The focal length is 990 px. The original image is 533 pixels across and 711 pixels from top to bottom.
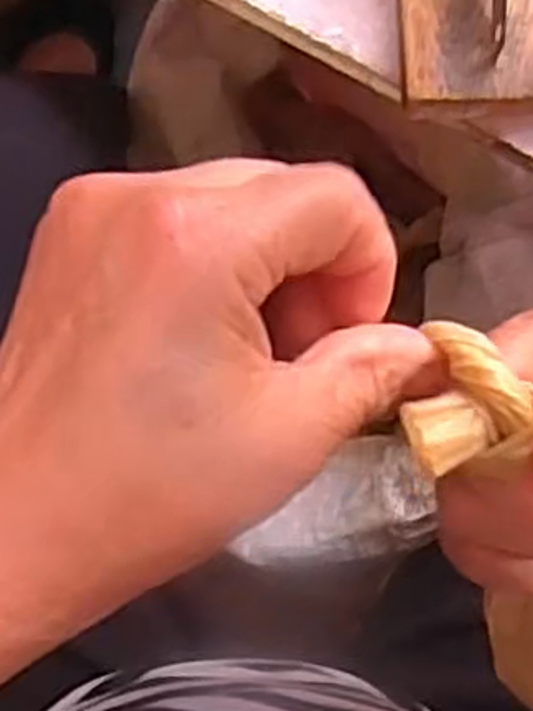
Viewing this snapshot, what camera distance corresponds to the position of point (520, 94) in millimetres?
336

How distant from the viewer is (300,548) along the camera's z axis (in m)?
0.45

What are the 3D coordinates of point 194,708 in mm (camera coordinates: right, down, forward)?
(-23, 118, 332)

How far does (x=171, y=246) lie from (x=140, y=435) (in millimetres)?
36

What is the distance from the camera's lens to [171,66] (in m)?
0.52

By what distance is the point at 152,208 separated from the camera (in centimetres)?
19.1

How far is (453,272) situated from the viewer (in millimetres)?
501

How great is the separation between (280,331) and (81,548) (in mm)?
73

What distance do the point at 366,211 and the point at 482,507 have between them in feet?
0.27

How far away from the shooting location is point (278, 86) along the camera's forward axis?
62.8cm

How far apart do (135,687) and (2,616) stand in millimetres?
180

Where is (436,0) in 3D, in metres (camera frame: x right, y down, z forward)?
(0.058, -0.121, 0.338)

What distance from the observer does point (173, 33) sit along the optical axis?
519 mm

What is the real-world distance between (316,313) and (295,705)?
0.17 metres

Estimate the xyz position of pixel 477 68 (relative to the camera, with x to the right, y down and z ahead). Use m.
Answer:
(0.072, -0.097, 0.335)

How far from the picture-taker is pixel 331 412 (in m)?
0.21

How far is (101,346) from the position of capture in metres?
0.19
